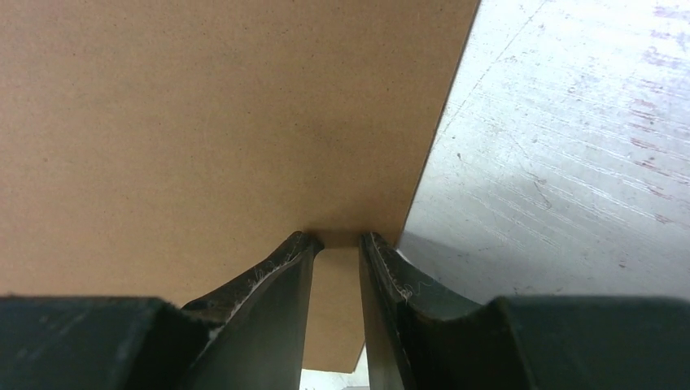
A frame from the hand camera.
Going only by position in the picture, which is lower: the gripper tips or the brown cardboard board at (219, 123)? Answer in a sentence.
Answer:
In the picture, the gripper tips appear lower than the brown cardboard board at (219, 123).
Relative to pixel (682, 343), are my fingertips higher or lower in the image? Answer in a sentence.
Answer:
The fingertips are higher in the image.
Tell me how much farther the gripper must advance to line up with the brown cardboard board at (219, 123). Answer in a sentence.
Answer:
Depth-wise, along the approach, the brown cardboard board lies in front of the fingers by 2.4 cm.
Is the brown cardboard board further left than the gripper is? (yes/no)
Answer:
yes
